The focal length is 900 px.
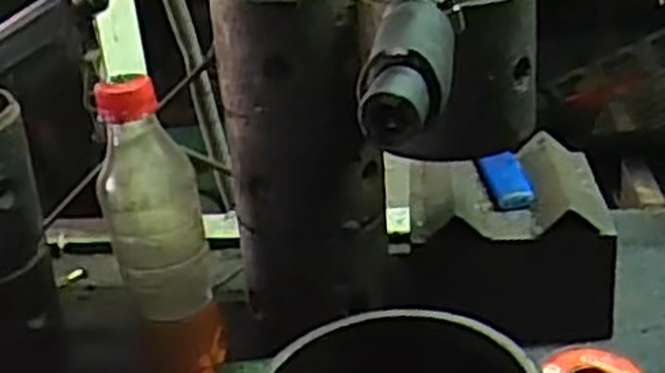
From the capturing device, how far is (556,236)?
20.68 inches

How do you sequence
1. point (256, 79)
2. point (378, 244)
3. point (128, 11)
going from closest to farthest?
1. point (256, 79)
2. point (378, 244)
3. point (128, 11)

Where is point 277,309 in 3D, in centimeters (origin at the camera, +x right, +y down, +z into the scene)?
(-3.3, 7.3, 53.4)

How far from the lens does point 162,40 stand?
26.02 inches

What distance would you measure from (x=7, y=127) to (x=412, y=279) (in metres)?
0.250

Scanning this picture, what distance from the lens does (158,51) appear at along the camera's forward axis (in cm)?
66.4

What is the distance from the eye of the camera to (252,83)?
474mm

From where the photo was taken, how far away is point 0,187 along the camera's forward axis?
1.633ft

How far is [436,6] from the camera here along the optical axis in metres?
0.349

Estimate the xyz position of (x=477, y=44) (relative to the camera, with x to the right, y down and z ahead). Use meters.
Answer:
(0.069, -0.068, 0.425)

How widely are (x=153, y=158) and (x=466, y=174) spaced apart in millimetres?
217

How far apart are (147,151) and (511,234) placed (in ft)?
0.709

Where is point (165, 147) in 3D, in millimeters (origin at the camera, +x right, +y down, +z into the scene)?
(-93, -22, 498)

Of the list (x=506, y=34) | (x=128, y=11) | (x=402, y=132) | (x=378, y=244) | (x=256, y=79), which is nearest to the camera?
(x=402, y=132)

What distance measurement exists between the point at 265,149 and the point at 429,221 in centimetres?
11.8

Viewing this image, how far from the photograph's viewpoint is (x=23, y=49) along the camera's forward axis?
0.595m

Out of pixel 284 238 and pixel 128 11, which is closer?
pixel 284 238

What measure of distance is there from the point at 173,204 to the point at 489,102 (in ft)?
0.608

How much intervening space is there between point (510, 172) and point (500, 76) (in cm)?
15.1

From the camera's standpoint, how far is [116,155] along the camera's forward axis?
48.5 centimetres

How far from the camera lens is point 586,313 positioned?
54.3 cm

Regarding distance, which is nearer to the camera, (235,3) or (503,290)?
(235,3)

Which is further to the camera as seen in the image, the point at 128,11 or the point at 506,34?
the point at 128,11
